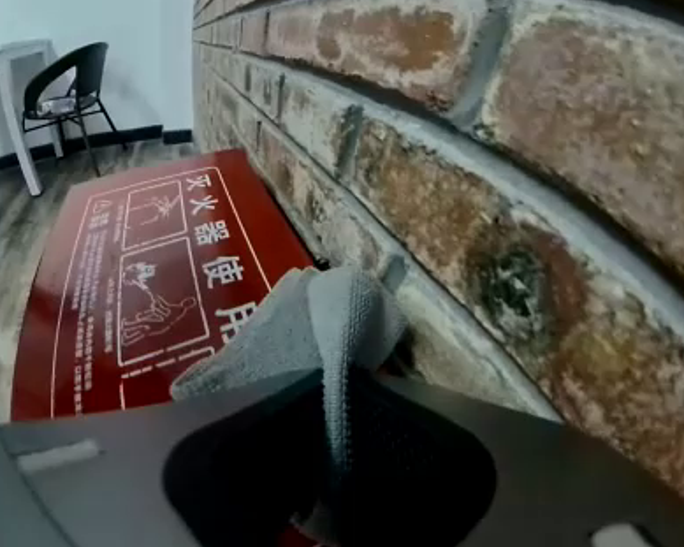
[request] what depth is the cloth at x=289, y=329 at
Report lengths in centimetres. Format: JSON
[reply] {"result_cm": 11.6}
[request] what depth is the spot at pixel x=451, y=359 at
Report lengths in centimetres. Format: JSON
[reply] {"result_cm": 11.6}
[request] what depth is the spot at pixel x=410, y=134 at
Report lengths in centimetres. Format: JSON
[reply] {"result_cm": 10.0}
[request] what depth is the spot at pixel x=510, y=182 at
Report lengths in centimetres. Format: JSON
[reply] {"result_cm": 7.2}
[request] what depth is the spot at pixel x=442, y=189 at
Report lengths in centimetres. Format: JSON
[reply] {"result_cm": 9.5}
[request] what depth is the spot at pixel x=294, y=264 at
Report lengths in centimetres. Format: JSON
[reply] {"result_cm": 16.0}
